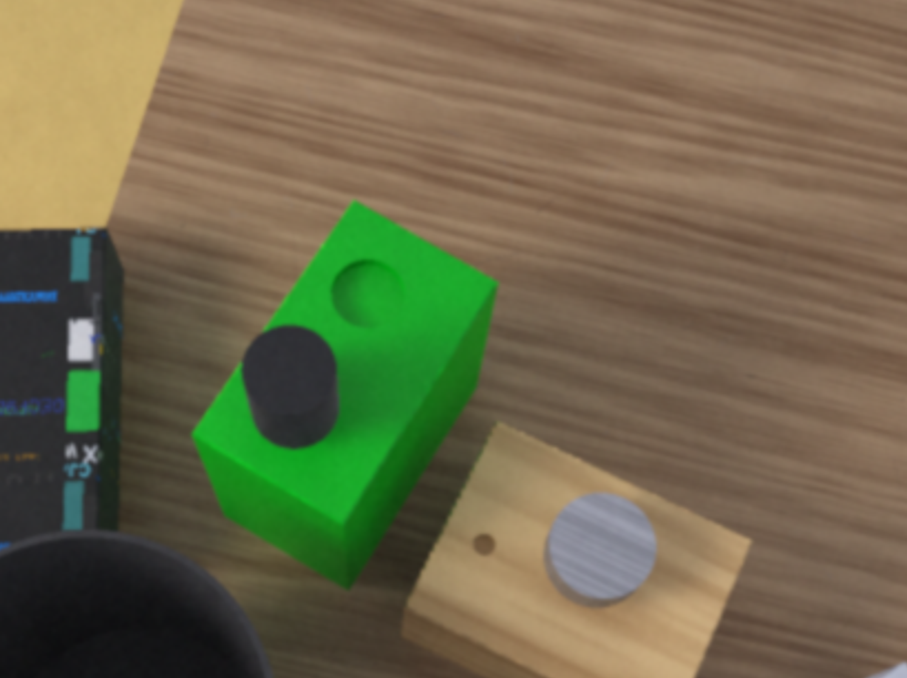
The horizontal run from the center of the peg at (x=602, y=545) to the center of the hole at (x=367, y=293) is 7 cm.
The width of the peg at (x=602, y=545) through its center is 2 cm.
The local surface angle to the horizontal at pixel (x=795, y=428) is 0°.
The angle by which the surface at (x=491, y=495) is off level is 0°.
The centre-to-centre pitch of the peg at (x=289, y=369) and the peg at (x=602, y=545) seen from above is 7 cm.
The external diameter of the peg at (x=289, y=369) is 2 cm.
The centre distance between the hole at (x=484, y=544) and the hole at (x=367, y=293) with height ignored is 5 cm.
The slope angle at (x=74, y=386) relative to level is 0°.
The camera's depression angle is 70°.
